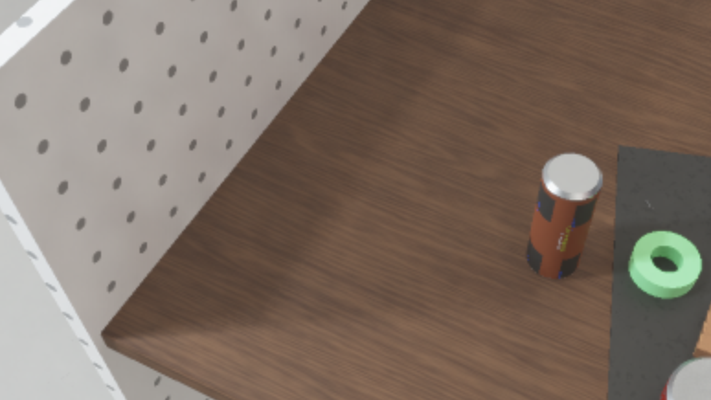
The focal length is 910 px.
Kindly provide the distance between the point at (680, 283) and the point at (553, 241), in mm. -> 135
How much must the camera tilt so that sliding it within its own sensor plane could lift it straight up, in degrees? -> 52
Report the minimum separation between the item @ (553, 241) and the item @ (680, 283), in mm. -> 49
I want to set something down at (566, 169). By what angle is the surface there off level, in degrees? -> 0
